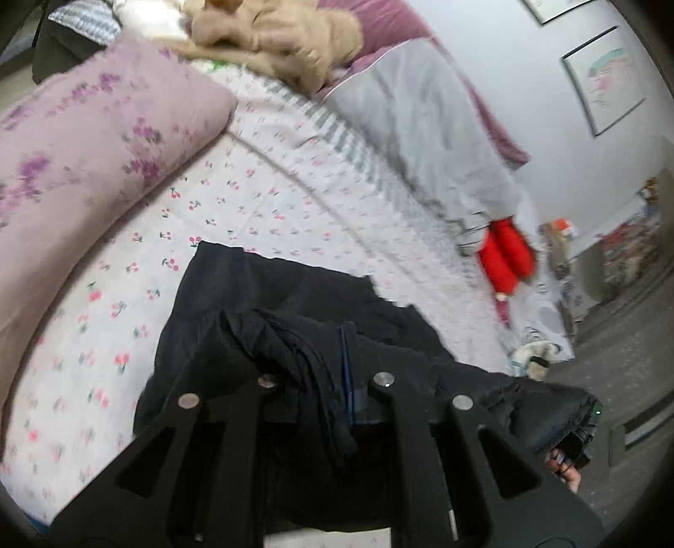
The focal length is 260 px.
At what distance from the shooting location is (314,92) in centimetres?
51.5

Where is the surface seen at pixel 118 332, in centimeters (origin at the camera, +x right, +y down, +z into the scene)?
(-18.0, 5.1, 15.9)

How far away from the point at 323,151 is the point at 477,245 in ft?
2.502

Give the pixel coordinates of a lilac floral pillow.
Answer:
[84, 160]

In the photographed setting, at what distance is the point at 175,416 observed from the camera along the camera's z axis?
57 millimetres

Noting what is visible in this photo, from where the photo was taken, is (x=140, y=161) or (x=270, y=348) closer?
(x=270, y=348)

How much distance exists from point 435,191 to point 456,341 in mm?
479

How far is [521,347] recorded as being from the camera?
2.894 ft

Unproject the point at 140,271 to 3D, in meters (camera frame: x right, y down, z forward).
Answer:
(-0.177, 0.000, 0.193)

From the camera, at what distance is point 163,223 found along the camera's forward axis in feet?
0.744

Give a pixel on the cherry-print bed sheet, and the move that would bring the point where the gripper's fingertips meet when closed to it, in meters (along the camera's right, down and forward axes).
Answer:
(126, 304), offset (-0.180, -0.006, 0.043)

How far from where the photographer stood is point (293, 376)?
0.310 ft

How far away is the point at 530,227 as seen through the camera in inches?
36.12

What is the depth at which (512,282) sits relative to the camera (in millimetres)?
972

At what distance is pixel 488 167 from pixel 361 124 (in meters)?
0.565

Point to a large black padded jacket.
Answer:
(261,290)

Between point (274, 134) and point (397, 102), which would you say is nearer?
point (274, 134)

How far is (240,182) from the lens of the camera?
1.062 ft

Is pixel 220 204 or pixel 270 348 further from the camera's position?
pixel 220 204

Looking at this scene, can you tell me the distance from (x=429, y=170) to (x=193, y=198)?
721 mm
